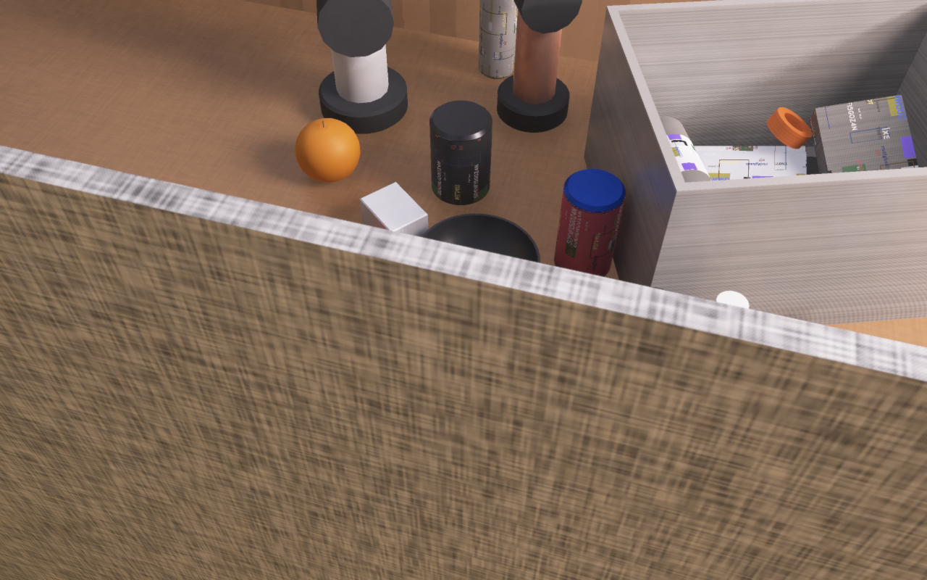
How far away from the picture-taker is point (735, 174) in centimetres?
100.2

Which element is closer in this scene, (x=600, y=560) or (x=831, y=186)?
(x=600, y=560)

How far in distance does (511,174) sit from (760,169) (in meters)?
0.304

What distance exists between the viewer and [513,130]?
113.4 cm

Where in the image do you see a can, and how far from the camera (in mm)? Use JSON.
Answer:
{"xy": [589, 221], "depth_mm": 880}

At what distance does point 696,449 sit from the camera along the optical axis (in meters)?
0.471

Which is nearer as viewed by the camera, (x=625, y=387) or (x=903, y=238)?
(x=625, y=387)

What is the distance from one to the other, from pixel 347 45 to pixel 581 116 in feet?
1.106

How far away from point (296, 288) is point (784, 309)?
61.1cm

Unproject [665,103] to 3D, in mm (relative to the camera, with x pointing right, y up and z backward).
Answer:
(250, 230, -1033)

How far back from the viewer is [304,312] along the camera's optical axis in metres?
0.481

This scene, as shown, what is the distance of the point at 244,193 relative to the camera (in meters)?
1.053

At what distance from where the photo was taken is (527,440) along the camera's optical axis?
51.7 cm

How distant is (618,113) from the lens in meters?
0.914

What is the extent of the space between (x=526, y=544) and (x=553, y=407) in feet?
0.640

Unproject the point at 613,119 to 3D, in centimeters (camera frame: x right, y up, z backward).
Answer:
(16.8, 19.2, -94.0)

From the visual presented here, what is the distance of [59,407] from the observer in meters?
0.692

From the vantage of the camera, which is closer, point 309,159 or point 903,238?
point 903,238
